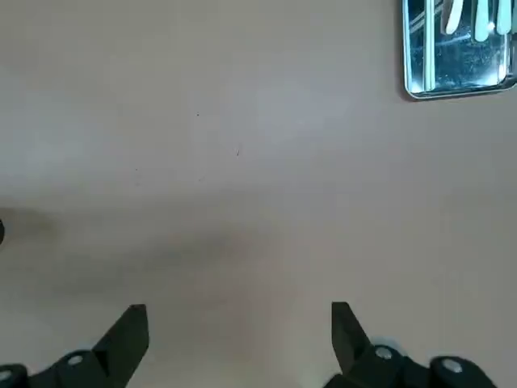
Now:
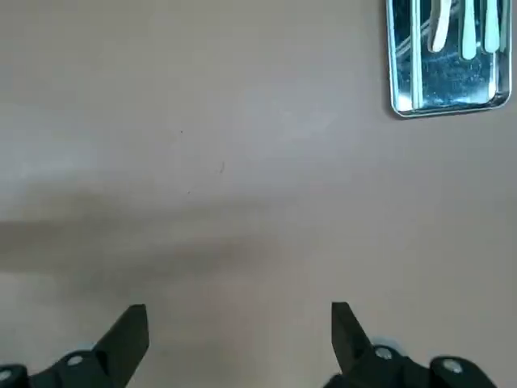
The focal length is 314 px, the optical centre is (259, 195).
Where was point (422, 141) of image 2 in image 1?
[434, 123]
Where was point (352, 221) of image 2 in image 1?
[365, 201]
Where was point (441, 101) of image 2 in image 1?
[453, 83]
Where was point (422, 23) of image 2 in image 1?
[436, 5]
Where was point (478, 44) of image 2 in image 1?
[490, 26]
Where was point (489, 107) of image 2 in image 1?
[499, 88]
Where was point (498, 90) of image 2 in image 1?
[508, 72]
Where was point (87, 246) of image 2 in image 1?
[105, 230]
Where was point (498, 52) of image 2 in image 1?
[509, 34]
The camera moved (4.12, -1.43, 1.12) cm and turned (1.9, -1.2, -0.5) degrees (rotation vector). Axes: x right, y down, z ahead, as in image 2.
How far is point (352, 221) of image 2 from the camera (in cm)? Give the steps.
In image 1: (365, 201)
Lens distortion: small
Corrected for the turn = (365, 201) rotated by (-1.9, 1.2, 0.5) degrees = (372, 212)
Shift in x = 372 - 352 = 20 px
Pixels from centre = 372 - 259 = 113 px
Depth = (focal length · move right - pixels from centre · move ahead) / shift = (314 · 4.12 - 113 · 1.12) / 20 = (1293.68 - 126.56) / 20 = 1167.12 / 20 = 58.4 cm
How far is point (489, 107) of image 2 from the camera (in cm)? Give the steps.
In image 1: (499, 88)
Lens distortion: small
Corrected for the turn = (499, 88) rotated by (-1.9, 1.2, 0.5) degrees = (508, 100)
Shift in x = 508 - 489 = 19 px
Pixels from centre = 508 - 259 = 249 px
Depth = (focal length · move right - pixels from centre · move ahead) / shift = (314 · 4.12 - 249 · 1.12) / 19 = (1293.68 - 278.88) / 19 = 1014.8 / 19 = 53.4 cm
